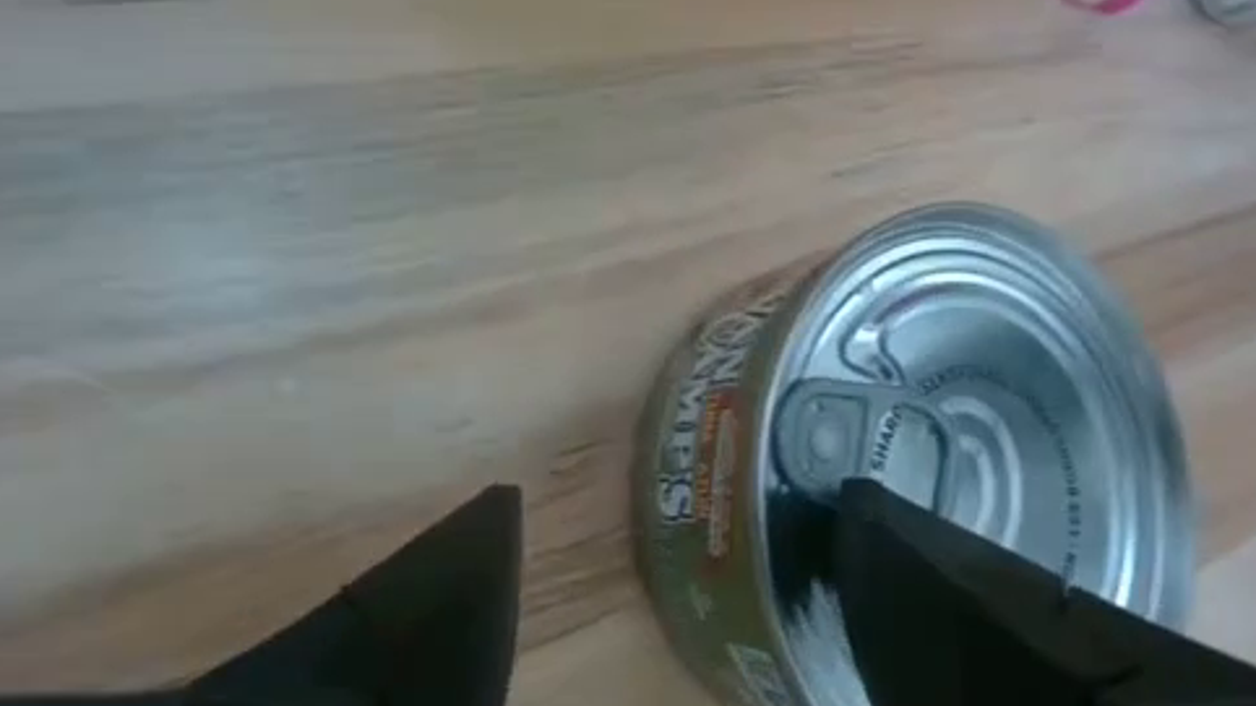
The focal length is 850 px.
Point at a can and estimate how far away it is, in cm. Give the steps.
Position in the image: (928, 363)
Edges: (664, 626), (1145, 348)
Size in the image = √((1145 - 664)² + (626 - 348)²) = 556 px
Actual size ≈ 8.0 cm
Depth = focal length × actual size / size in the image = 850 × 8.0 / 556 = 12.2 cm
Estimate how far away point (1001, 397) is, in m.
0.12
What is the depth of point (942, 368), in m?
0.11
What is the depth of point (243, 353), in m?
0.10
